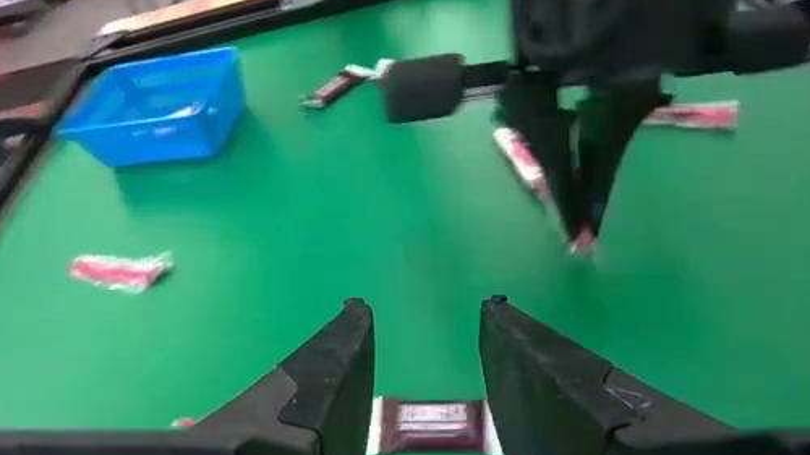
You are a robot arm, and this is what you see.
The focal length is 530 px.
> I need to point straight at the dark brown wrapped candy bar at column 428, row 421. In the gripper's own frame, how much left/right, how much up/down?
0.014 m right; 0.128 m down
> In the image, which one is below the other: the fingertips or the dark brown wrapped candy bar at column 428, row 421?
the dark brown wrapped candy bar at column 428, row 421
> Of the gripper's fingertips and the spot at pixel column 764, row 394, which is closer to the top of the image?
the gripper's fingertips
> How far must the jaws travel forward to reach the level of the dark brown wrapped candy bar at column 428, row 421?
0.123 m
